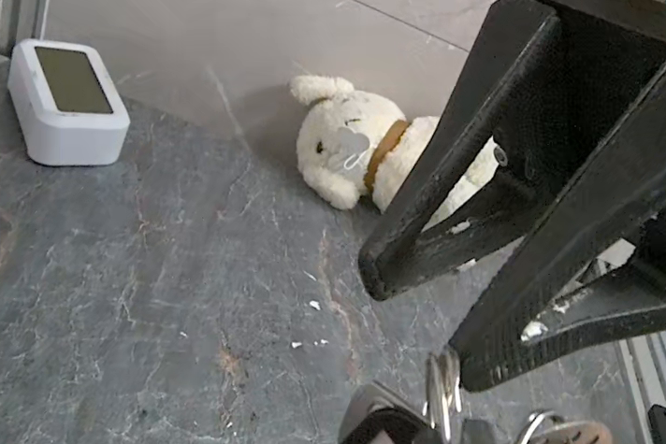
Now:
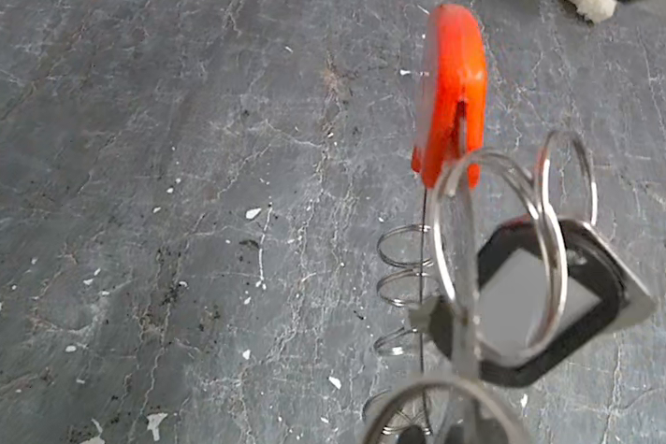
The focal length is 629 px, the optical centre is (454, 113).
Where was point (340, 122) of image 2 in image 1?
[237, 410]
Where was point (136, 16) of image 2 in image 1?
[26, 316]
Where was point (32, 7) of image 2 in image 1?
out of view
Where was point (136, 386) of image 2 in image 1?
out of view
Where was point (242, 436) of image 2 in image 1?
out of view
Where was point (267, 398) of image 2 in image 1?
out of view
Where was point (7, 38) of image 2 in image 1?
out of view
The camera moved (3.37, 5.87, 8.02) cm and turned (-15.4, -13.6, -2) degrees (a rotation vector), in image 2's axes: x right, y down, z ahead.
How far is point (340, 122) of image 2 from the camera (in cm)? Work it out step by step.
Same point in image 1: (237, 410)
Lens distortion: small, but non-square pixels can throw off triangulation
Estimated depth ≈ 42.8 cm
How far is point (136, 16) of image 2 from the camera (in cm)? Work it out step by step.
Same point in image 1: (26, 316)
Lens distortion: small, but non-square pixels can throw off triangulation
Estimated depth ≈ 43.7 cm
